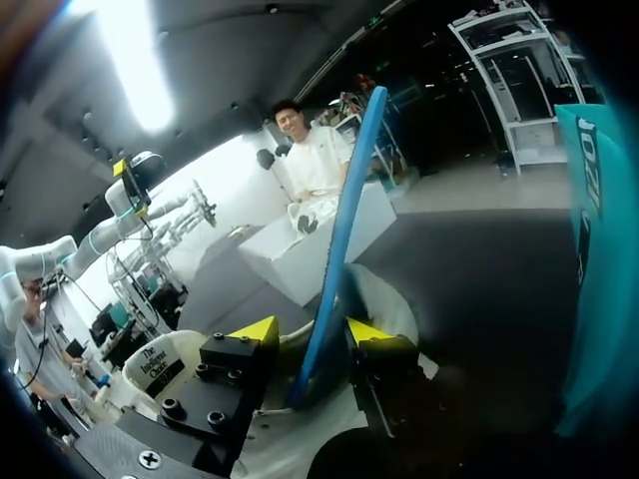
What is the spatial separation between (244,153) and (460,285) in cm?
501.6

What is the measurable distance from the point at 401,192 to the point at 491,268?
3.055m

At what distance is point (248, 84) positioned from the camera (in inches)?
132.64

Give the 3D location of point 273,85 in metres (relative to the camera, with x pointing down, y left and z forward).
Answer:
(-3.422, 0.867, 3.628)

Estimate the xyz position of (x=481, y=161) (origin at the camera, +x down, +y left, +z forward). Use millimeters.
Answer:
(-1233, -2579, 2272)

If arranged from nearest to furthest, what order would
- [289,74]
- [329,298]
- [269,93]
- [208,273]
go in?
[329,298] → [208,273] → [289,74] → [269,93]

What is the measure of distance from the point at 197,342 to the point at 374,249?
34.3 cm

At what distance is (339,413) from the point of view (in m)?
0.143

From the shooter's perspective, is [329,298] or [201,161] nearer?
[329,298]

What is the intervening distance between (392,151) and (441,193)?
120.9cm

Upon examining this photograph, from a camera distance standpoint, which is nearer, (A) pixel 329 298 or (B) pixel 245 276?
(A) pixel 329 298

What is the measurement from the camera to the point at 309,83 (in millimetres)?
3497

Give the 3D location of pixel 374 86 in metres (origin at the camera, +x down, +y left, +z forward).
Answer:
(-2.432, -0.971, 2.535)

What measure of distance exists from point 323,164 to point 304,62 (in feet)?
10.535

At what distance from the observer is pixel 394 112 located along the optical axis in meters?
3.089

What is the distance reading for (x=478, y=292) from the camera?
175 millimetres

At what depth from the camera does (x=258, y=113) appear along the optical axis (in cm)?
443.2

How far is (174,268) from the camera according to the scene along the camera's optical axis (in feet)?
11.698

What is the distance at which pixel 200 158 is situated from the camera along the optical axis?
13.048ft

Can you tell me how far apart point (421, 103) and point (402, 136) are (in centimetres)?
103.3

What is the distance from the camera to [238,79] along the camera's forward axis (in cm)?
297.4

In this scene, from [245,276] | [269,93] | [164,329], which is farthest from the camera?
[269,93]

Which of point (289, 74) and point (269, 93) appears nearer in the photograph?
point (289, 74)
